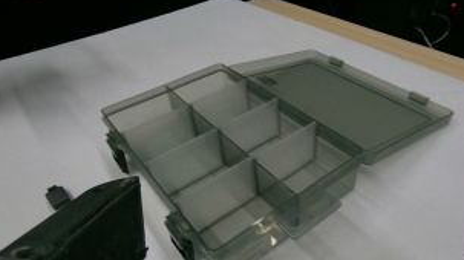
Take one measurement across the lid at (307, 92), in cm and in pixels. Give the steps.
True size: about 20.2 cm
Opposite edges: (242, 64), (417, 139)
Size in the image = sqrt((417 - 242)^2 + (139 - 64)^2) = 190 px
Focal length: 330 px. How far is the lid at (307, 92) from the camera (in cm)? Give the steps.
Depth = focal length * true size / size in the image = 330 * 20.2 / 190 = 35.1 cm
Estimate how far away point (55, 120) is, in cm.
37.0
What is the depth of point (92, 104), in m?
0.389
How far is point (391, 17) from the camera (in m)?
1.424
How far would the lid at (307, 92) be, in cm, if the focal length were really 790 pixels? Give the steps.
Depth = focal length * true size / size in the image = 790 * 20.2 / 190 = 84.0 cm
